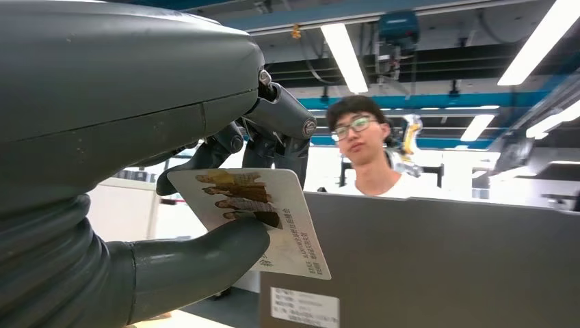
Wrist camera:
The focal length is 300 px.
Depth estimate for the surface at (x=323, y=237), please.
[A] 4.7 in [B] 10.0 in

B

